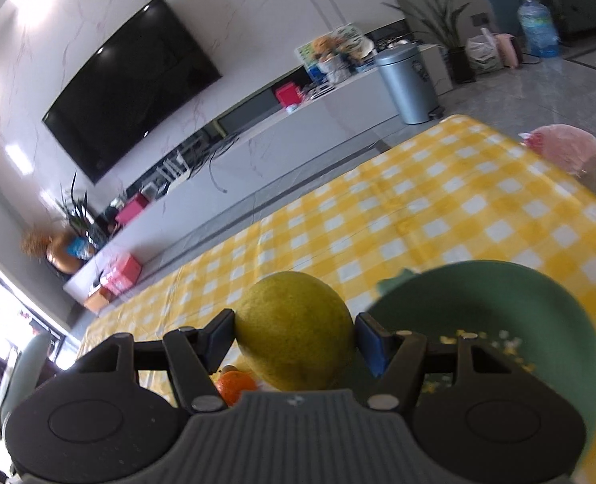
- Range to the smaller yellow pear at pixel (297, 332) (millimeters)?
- 112 mm.
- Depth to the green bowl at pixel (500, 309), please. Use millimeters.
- 197 mm.
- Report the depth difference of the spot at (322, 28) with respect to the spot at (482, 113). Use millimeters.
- 266 mm.
